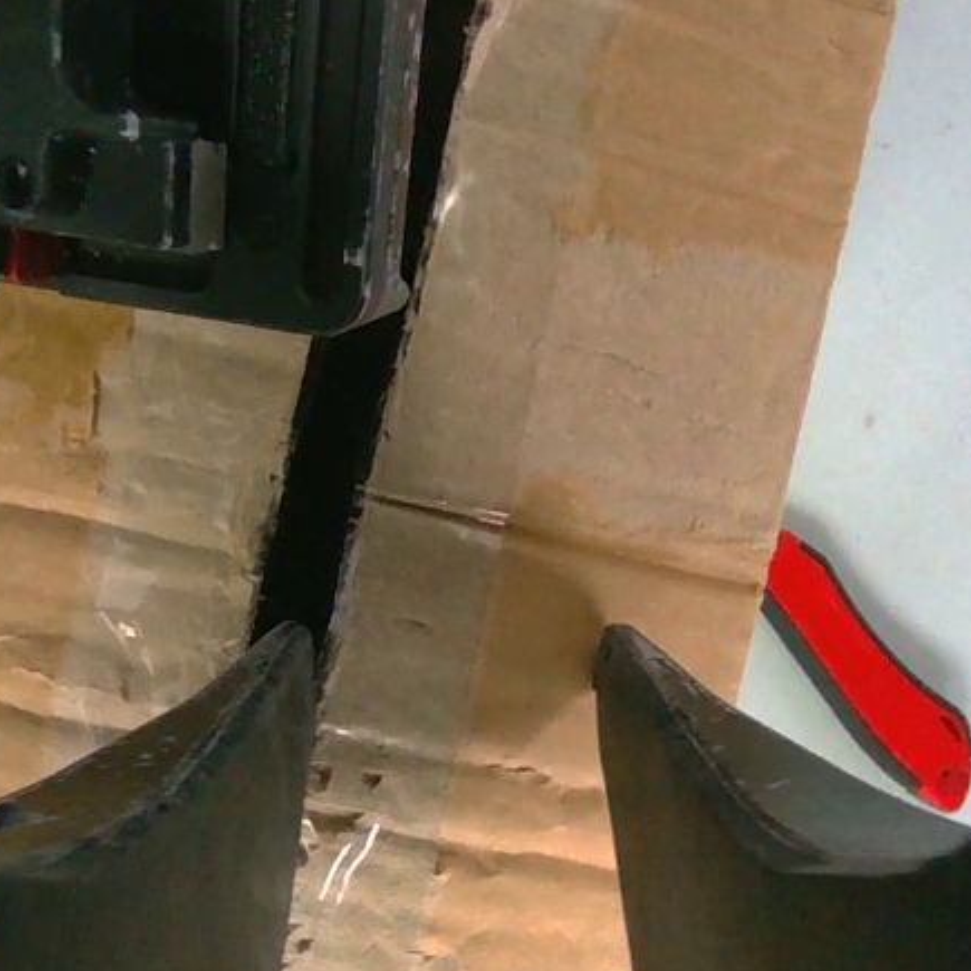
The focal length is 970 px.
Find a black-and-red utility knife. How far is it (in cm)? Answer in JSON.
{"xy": [907, 726], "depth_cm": 39.8}
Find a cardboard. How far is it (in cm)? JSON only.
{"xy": [72, 436], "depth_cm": 14.3}
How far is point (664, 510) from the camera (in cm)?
15.4
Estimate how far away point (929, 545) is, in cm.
42.0
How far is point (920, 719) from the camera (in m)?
0.399
